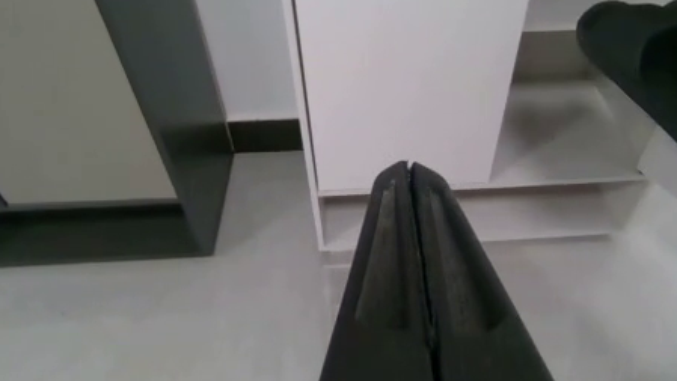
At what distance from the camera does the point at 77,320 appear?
84.5 centimeters
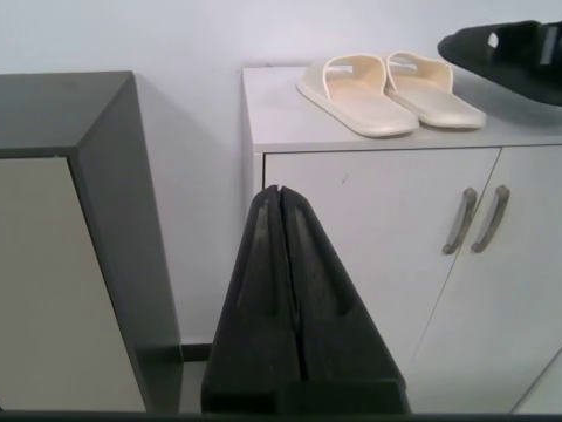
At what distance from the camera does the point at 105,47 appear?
61.6 centimeters
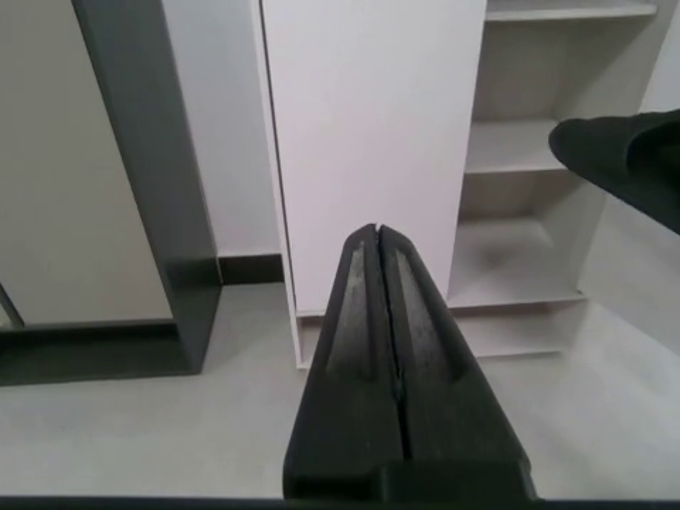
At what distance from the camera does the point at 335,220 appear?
73.2 centimeters
